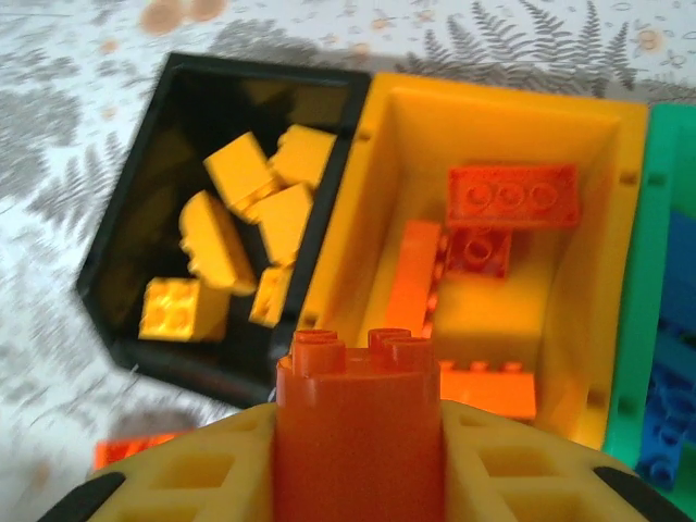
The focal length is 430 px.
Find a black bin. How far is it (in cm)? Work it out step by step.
Location: (209, 100)
Edge pixels: (161, 379), (266, 64)
Apparent size = √((266 − 161)² + (379 − 64)²) = 332 px
True size ≈ 18.0 cm
Depth = focal length × true size ÷ apparent size = 430 × 18.0 ÷ 332 = 23.3 cm
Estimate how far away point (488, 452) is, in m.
0.07
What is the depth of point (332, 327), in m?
0.19
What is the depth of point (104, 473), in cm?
6.3
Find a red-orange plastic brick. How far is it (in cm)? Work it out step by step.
Location: (489, 196)
Edge pixels: (448, 196), (578, 196)
Apparent size = 578 − 448 = 130 px
True size ≈ 6.3 cm
Depth = focal length × true size ÷ apparent size = 430 × 6.3 ÷ 130 = 20.8 cm
